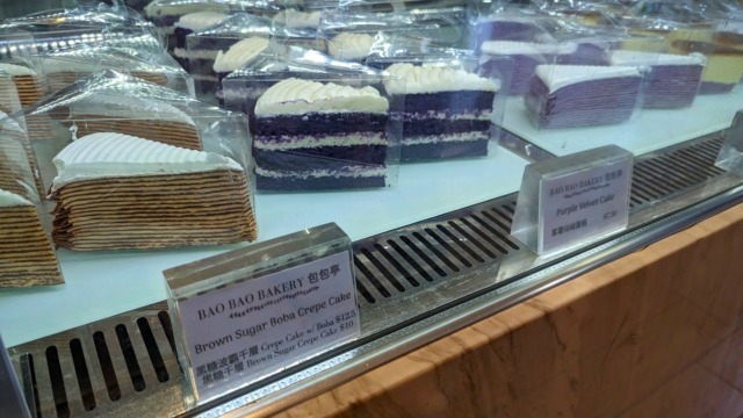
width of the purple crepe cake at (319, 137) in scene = 0.09 m.
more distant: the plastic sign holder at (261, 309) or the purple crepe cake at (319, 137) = The purple crepe cake.
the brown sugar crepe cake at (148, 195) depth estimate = 0.48 m.
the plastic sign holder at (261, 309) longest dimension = 0.09 m.
